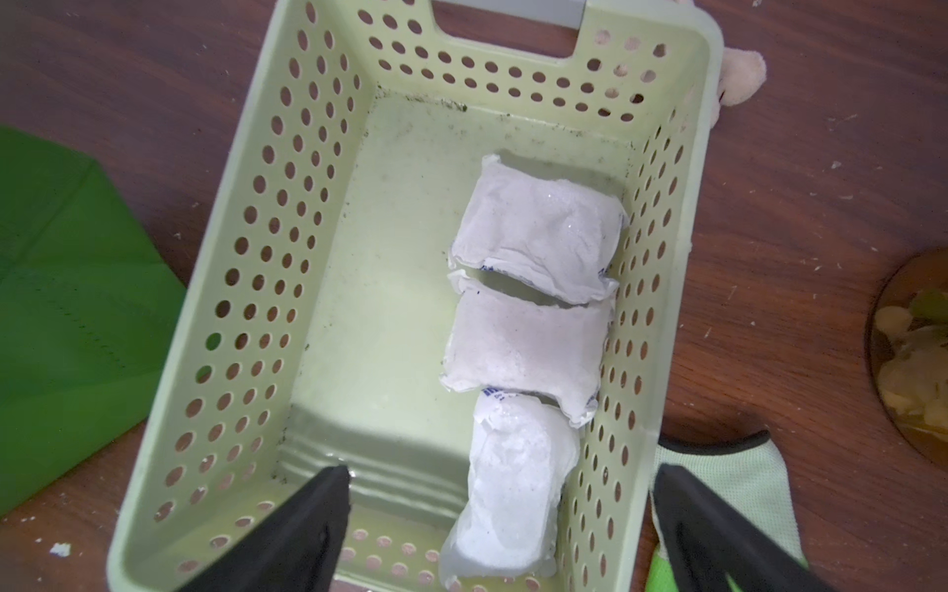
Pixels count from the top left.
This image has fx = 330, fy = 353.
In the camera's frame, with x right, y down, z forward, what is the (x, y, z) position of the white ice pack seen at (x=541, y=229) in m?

(0.033, -0.037, 0.197)

